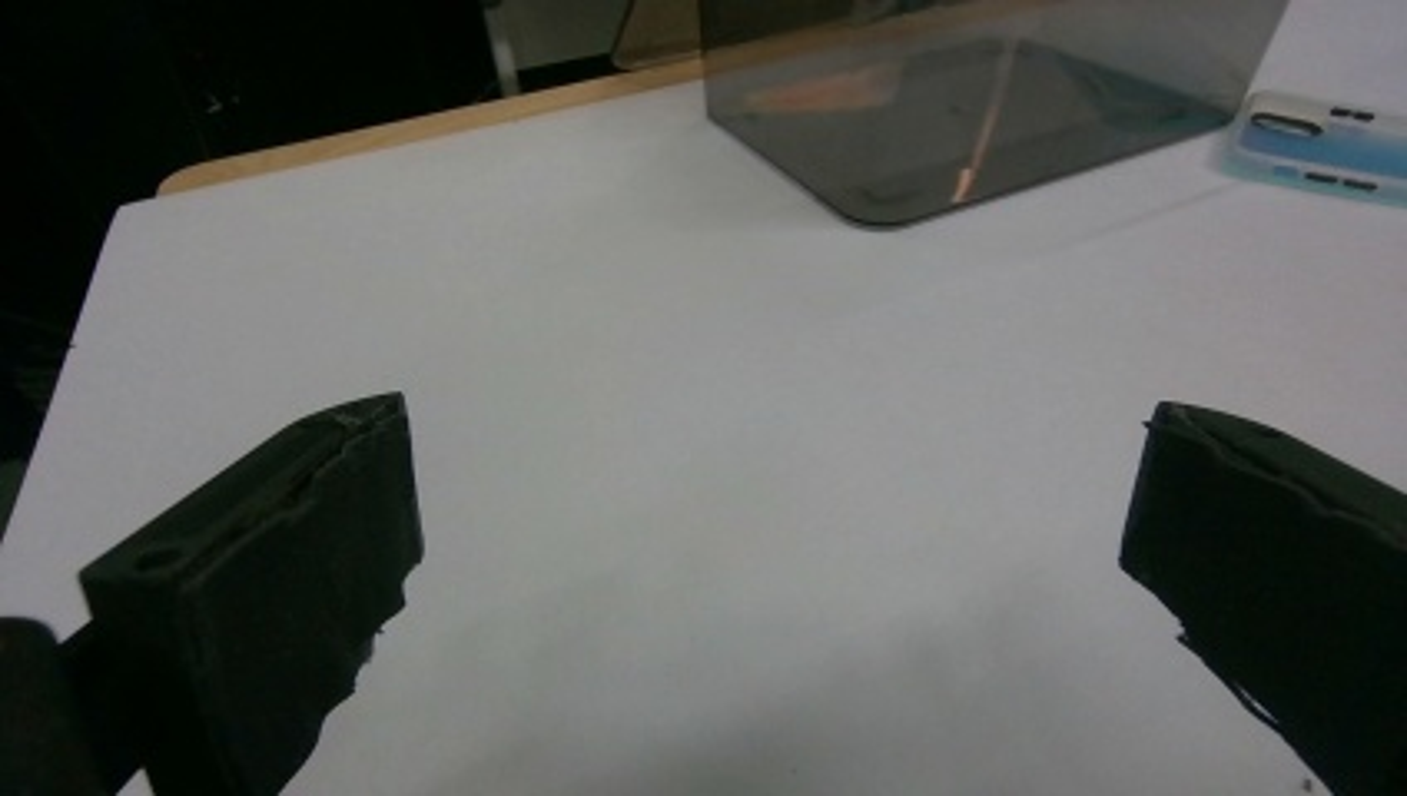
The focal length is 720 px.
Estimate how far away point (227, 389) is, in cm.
24.7
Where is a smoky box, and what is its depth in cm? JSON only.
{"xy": [977, 101], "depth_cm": 27.2}
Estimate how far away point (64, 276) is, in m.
1.147
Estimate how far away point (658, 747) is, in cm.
15.0
